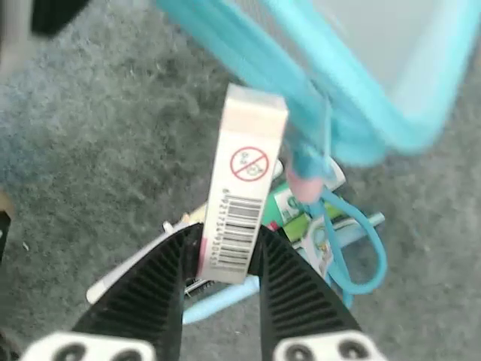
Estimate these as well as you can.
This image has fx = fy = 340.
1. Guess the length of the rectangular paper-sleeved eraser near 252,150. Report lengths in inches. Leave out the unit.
3
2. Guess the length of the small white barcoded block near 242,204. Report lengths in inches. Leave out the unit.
3
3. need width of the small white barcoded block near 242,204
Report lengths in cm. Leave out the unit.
2
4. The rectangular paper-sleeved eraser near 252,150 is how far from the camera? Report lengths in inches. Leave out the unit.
4
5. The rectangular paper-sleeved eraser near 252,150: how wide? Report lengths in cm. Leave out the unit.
2
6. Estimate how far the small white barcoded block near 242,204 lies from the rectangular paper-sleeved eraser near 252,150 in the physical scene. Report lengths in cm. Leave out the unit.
2
